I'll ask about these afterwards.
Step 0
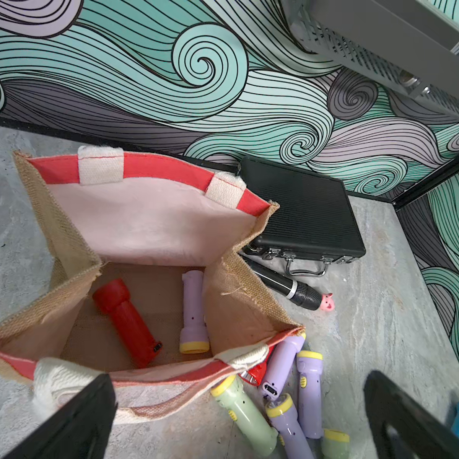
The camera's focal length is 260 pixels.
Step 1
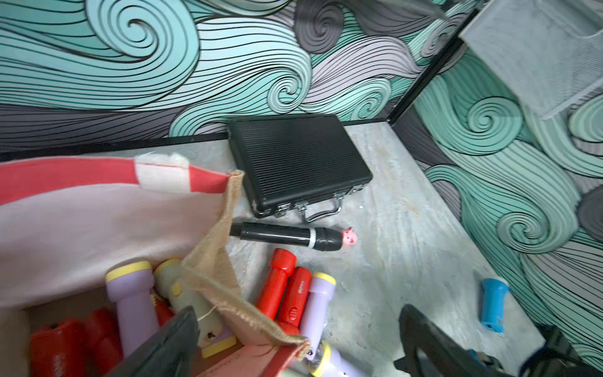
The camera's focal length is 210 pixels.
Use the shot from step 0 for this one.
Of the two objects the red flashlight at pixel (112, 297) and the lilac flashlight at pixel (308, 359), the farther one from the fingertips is the lilac flashlight.
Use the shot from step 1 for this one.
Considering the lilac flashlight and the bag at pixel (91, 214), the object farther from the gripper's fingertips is the lilac flashlight.
